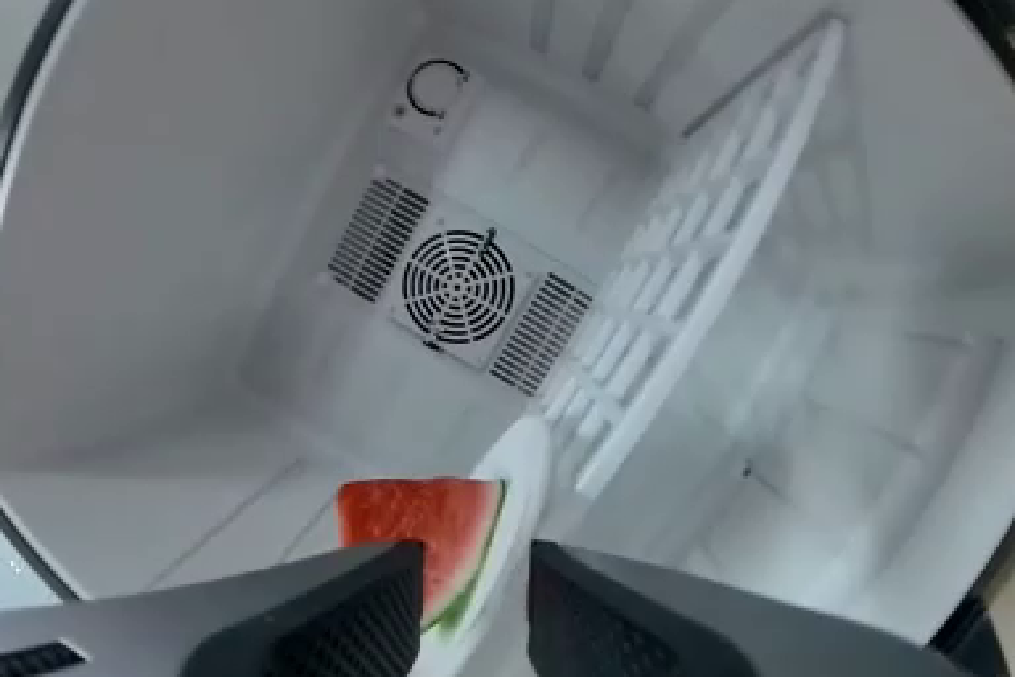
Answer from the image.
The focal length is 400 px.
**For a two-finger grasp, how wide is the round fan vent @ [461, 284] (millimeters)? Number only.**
82

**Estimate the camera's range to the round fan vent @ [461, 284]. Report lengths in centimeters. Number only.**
28.8

